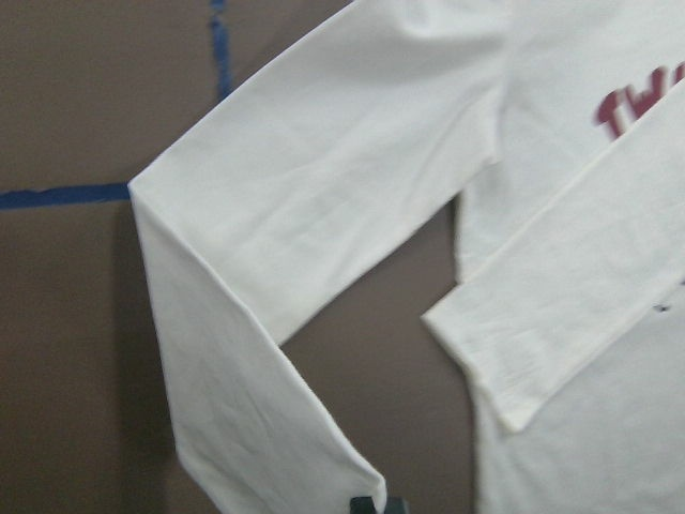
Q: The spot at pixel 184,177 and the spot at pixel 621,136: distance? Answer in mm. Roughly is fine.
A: Close to 330 millimeters.
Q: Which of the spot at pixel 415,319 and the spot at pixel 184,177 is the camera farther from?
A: The spot at pixel 415,319, by depth.
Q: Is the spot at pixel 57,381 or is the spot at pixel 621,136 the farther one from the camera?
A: I think the spot at pixel 621,136.
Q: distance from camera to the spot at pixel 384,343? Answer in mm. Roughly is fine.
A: The spot at pixel 384,343 sits about 344 millimeters away.
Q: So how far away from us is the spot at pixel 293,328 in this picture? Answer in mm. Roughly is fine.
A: Maybe 315 millimeters.
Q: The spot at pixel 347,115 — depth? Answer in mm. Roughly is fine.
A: 318 millimeters from the camera.
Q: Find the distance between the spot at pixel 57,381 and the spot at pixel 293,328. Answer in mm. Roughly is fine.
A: Estimated: 140 millimeters.
